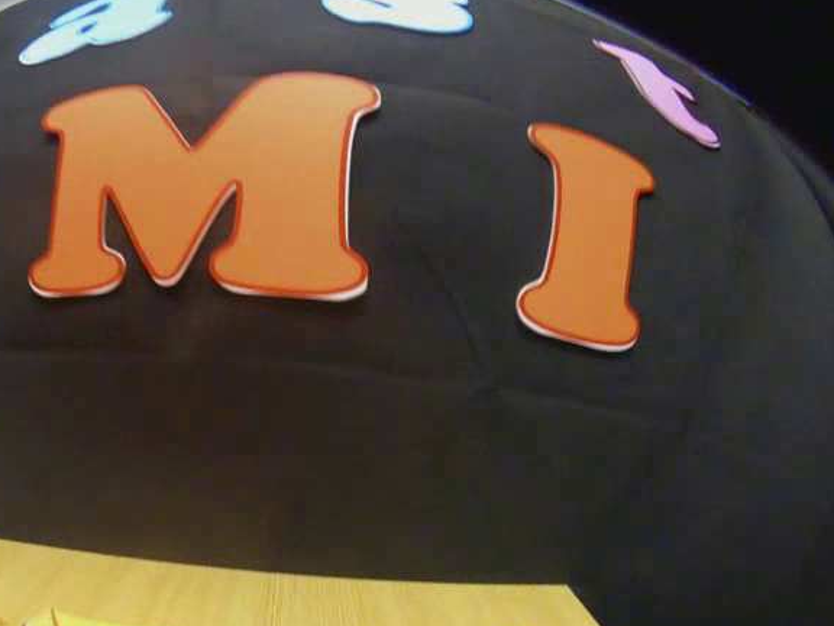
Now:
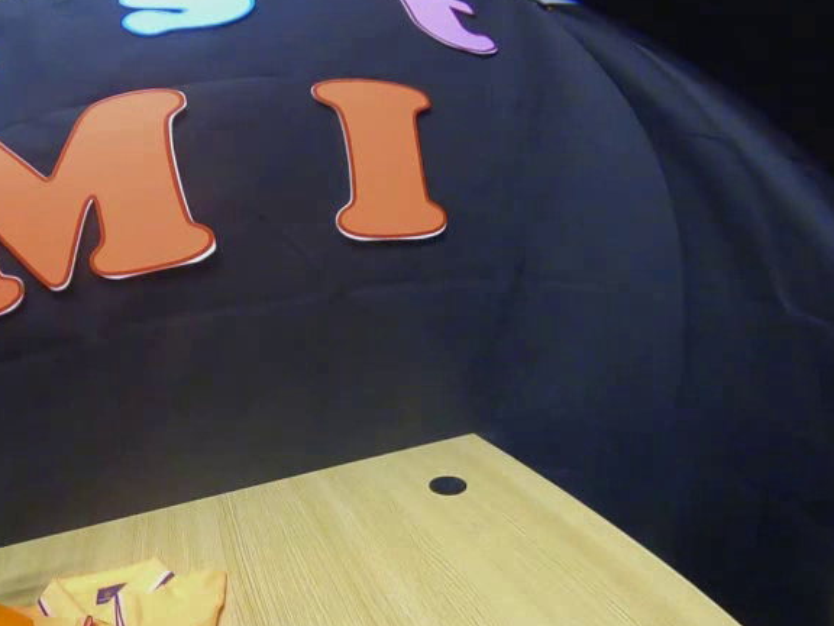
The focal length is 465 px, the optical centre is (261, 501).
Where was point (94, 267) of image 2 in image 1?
[213, 269]
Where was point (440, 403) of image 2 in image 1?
[546, 545]
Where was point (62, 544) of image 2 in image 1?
[80, 566]
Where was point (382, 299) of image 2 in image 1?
[536, 406]
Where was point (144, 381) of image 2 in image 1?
[227, 422]
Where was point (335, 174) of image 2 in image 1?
[532, 240]
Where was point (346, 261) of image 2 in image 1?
[511, 352]
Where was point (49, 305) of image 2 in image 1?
[148, 299]
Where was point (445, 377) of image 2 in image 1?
[567, 515]
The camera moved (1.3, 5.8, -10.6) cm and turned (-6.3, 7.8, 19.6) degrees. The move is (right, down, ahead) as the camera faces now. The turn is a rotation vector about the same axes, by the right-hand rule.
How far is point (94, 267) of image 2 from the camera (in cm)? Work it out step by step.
Same point in image 1: (213, 269)
Lens distortion: too large to triangulate
Depth by eye ≈ 45.7 cm
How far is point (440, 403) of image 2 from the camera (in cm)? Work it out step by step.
Same point in image 1: (546, 545)
Lens distortion: too large to triangulate
Depth by eye ≈ 67.1 cm
